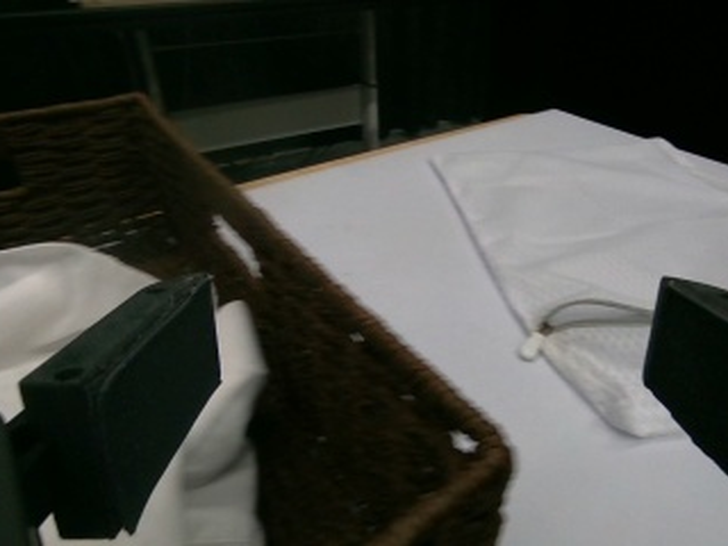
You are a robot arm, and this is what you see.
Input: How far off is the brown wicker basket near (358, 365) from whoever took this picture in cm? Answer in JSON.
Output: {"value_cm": 16.8}
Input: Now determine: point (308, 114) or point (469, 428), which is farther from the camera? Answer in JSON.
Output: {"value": "point (308, 114)"}
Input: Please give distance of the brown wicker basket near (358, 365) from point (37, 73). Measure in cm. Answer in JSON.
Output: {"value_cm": 165.8}
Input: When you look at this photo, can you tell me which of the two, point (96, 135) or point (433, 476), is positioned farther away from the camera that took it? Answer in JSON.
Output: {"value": "point (96, 135)"}
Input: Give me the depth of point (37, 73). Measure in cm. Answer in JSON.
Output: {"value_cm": 141.9}
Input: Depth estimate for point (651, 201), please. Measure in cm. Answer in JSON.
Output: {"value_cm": 45.6}
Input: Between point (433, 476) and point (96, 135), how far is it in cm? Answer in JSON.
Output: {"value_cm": 34.8}
